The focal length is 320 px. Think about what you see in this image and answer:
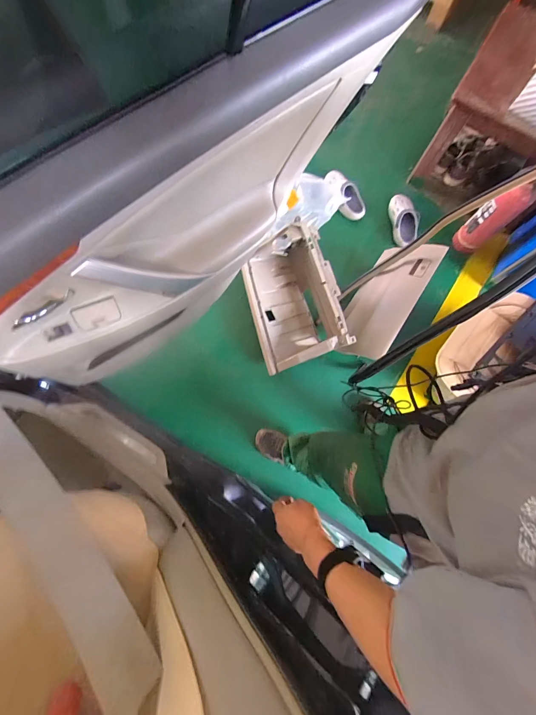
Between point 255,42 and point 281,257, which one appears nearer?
point 255,42

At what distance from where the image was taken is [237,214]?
27.70 inches

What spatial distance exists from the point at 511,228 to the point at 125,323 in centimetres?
178.1

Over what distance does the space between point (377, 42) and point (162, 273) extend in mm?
525

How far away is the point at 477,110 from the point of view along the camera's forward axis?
122.0 cm

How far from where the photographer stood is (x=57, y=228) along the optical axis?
1.576 feet

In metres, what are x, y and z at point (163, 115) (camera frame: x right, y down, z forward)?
(-0.145, -0.337, 0.443)

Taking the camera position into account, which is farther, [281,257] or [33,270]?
[281,257]

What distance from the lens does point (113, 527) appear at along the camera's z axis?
0.749 m

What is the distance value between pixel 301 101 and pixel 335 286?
0.794 meters

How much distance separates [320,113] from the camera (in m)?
0.585

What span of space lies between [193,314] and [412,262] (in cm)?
92.2

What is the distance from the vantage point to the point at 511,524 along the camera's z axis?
25.1 centimetres

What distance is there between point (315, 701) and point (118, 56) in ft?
4.549

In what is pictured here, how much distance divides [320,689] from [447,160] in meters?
1.896

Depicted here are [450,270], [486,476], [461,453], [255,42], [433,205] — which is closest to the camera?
[486,476]

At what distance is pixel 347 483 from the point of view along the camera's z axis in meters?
0.699

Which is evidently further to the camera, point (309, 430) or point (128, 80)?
point (309, 430)

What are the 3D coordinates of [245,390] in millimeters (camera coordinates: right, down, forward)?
(-97, 143, 1364)

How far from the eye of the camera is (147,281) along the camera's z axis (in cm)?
63.6

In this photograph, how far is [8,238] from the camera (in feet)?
1.569

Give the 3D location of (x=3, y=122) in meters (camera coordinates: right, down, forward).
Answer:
(-0.785, -0.696, 0.946)

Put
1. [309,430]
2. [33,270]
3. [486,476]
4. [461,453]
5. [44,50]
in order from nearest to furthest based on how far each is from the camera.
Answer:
[486,476] < [461,453] < [33,270] < [44,50] < [309,430]
